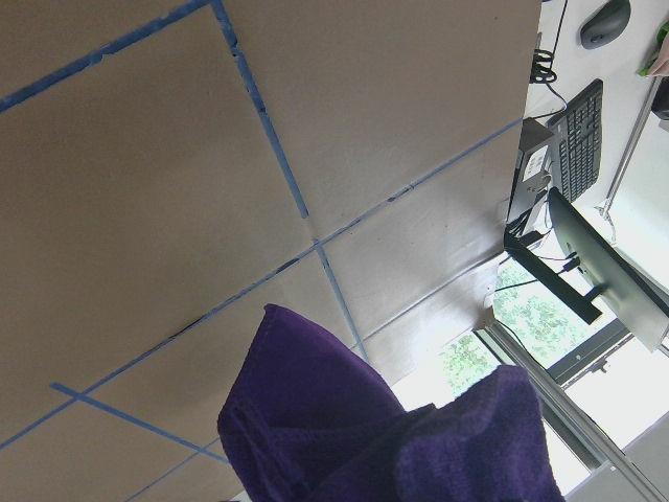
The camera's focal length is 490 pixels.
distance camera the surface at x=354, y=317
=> Approximately 38.5 inches
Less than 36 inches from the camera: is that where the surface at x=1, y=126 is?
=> Yes
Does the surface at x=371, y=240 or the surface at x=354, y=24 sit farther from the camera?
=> The surface at x=371, y=240
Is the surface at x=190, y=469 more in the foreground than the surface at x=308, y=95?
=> No
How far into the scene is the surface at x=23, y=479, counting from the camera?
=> Approximately 29.3 inches
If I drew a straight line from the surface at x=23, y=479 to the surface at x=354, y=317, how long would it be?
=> Approximately 24.1 inches
